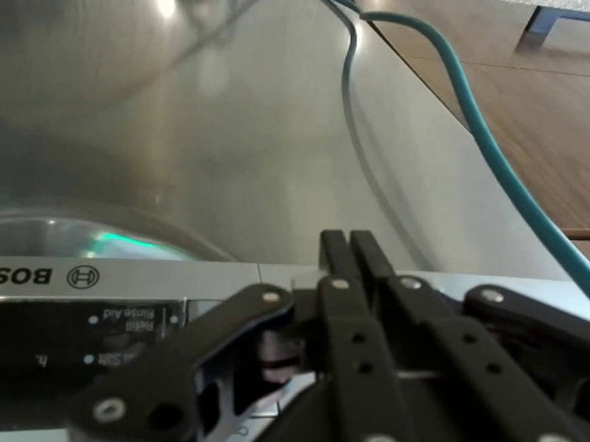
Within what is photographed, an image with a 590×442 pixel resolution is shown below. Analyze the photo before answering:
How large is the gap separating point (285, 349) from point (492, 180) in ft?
0.927

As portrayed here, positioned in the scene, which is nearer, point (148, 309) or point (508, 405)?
point (508, 405)

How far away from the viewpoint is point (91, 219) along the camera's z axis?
0.781 feet

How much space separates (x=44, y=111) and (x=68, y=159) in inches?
2.30

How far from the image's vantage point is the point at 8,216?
0.225 meters

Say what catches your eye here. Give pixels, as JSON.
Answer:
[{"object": "teal cable", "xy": [473, 115]}]

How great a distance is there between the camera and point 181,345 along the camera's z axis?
0.101 metres

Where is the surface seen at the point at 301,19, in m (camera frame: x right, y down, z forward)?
(0.007, -0.238, 0.578)

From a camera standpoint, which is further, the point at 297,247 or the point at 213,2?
the point at 213,2

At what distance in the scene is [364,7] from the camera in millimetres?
669

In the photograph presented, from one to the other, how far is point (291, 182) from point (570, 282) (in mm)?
159

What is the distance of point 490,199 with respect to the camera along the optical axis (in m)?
0.339

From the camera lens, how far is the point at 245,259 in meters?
0.242

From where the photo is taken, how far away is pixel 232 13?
54.7cm

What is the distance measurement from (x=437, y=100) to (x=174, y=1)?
31.0cm

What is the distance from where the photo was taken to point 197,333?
0.105 metres

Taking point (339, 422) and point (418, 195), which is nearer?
point (339, 422)

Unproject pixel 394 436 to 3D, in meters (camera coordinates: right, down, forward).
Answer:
(0.014, 0.031, 0.072)
